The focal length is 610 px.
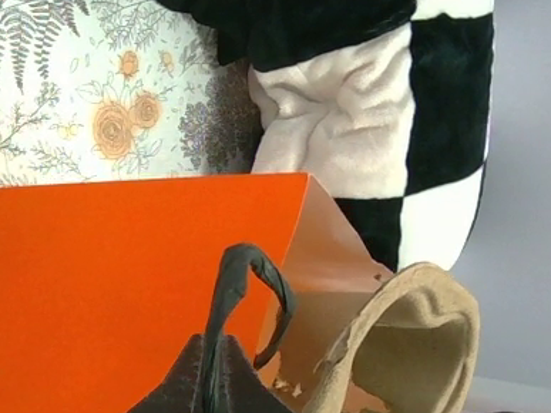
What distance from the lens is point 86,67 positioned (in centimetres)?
45.2

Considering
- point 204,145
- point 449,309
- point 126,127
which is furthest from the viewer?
point 204,145

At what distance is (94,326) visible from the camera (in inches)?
8.27

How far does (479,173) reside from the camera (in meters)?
0.64

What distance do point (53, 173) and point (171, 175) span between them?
0.409 ft

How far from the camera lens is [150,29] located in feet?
1.66

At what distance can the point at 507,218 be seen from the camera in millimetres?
799

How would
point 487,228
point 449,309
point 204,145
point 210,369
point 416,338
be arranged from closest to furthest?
point 210,369 < point 449,309 < point 416,338 < point 204,145 < point 487,228

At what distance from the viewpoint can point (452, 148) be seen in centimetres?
57.8

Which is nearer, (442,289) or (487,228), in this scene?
(442,289)

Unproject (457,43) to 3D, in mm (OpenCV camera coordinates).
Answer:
(153, -137, 547)

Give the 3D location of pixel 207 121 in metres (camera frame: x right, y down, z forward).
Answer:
(-0.064, -0.077, 0.571)

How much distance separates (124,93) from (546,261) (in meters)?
0.57

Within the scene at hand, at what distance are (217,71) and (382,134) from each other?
0.559 feet

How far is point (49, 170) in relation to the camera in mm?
425

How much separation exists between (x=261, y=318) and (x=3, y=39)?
12.22 inches

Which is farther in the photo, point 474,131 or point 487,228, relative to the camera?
point 487,228

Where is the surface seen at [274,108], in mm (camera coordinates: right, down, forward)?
(-3, -88, 572)

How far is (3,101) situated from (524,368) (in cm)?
75.3

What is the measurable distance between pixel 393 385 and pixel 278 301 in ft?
0.34

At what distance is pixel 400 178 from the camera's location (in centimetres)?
53.2

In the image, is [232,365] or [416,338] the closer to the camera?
[232,365]

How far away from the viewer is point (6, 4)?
39.6 cm
